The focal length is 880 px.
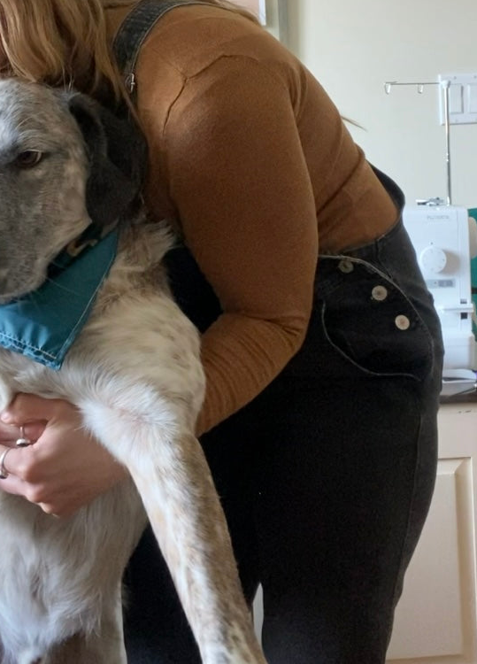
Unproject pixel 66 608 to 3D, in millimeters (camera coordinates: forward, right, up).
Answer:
(1119, -212, -341)

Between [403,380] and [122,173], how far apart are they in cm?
43

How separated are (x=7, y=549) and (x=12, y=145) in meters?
0.49

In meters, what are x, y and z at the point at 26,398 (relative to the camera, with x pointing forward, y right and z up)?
(1.01, -0.24, -0.07)

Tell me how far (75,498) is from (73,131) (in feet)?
1.36

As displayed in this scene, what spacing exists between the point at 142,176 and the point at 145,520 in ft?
1.47

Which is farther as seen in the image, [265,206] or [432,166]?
[432,166]

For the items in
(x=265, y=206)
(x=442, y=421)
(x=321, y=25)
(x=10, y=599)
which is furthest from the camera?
(x=321, y=25)

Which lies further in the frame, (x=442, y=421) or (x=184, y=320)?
(x=442, y=421)

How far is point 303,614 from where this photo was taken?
1.05 metres

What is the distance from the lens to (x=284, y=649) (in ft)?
3.45

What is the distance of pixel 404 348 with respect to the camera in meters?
1.09

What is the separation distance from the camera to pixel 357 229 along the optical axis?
1.09 meters

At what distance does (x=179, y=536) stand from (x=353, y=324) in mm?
348

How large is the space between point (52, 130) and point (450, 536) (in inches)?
46.9

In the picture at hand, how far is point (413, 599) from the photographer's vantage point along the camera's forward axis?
180cm

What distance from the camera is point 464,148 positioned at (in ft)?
7.73

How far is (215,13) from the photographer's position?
3.19 ft

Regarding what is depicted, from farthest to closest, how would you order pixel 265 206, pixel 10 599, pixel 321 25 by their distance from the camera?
1. pixel 321 25
2. pixel 10 599
3. pixel 265 206

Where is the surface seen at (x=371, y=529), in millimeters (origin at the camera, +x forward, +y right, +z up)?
(1056, 156, -232)

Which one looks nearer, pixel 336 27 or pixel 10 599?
pixel 10 599

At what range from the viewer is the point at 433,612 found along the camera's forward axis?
1.79 meters

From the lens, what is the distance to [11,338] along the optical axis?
3.10 feet
